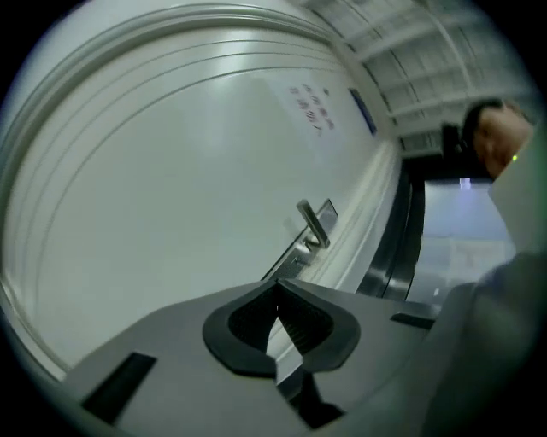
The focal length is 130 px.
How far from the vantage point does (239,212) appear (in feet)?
0.810

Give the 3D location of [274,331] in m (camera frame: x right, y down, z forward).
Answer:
(0.000, 0.276, 0.253)

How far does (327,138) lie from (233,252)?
1.383 feet

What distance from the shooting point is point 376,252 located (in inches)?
18.78

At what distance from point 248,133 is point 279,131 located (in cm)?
8.2

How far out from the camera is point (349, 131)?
423mm

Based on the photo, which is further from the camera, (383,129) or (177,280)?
(383,129)

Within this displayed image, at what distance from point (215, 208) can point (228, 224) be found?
0.123ft

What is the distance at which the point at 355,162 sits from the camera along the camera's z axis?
43.1 centimetres

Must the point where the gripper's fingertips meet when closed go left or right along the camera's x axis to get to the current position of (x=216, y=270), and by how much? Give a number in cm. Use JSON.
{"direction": "left", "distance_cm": 12.1}

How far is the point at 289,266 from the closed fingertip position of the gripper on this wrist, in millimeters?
194

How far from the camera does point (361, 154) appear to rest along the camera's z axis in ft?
1.501

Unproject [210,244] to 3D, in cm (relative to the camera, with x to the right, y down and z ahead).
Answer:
(-11.9, 5.0, 22.3)

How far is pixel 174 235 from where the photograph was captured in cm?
19.4

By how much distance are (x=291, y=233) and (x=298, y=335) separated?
0.232 meters

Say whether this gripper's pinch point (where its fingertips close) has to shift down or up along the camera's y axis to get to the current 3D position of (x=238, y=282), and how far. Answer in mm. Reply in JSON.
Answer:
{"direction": "down", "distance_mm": 81}

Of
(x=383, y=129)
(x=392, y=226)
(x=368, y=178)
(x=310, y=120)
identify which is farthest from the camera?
(x=383, y=129)

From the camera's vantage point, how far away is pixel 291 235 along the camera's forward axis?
0.304 metres

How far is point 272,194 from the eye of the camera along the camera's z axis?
0.278 meters

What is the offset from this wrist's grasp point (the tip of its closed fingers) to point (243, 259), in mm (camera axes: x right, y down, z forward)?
(-72, 31, 142)

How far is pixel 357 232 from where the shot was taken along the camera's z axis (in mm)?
369

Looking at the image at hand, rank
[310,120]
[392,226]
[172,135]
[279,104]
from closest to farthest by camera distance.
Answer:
[172,135], [279,104], [310,120], [392,226]

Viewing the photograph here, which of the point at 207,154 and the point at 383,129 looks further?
the point at 383,129

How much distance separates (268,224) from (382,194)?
0.521 m

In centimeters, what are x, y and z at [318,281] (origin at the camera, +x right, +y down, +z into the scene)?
(11.2, 16.5, 30.5)

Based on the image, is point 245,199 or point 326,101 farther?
point 326,101

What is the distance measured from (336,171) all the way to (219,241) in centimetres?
38.5
